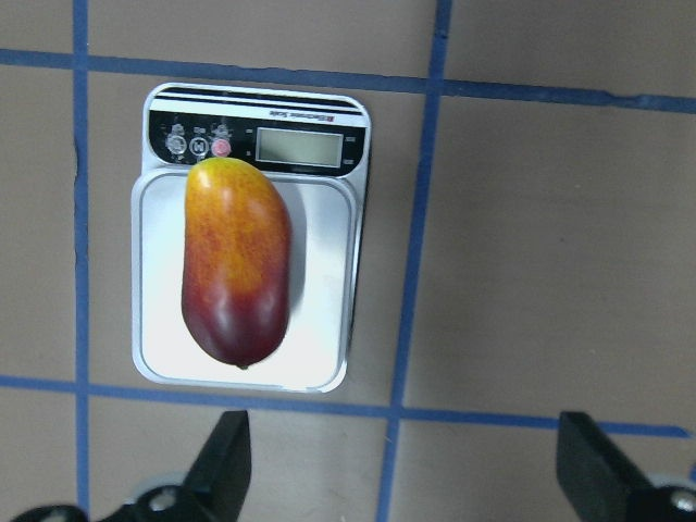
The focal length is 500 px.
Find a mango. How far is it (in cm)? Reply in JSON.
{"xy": [237, 231], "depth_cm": 26.9}
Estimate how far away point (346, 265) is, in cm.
32.7
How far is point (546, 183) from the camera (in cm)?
35.1
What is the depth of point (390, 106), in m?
0.341
